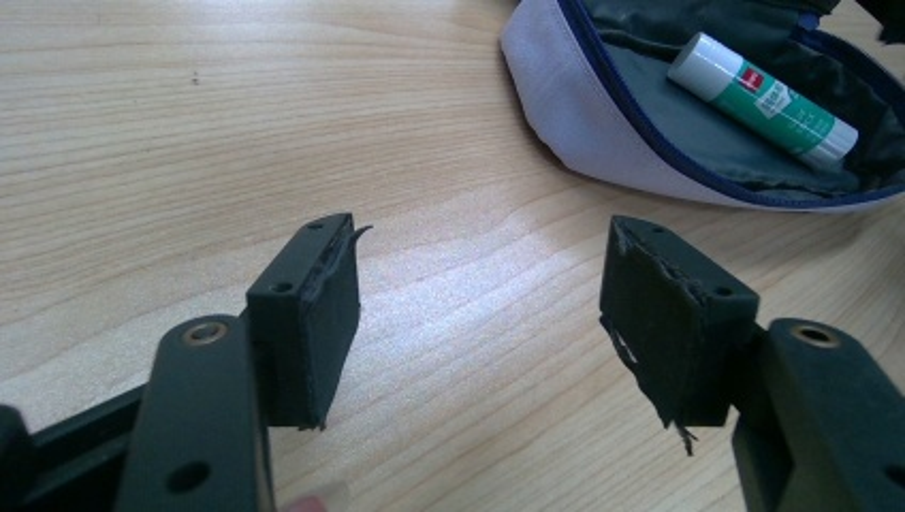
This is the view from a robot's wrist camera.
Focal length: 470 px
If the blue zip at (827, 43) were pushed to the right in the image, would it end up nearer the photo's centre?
No
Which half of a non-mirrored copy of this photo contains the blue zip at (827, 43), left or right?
Right
